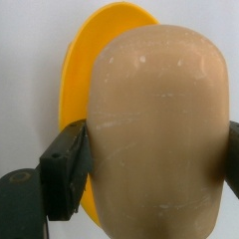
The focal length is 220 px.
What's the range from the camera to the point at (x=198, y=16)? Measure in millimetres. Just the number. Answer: 186
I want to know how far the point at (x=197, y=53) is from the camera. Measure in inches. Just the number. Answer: 2.9
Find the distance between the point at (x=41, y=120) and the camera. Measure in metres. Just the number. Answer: 0.158
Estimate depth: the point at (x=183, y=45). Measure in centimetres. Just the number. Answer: 7.2
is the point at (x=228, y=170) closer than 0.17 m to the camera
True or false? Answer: true
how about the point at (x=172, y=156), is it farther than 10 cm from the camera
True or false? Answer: false
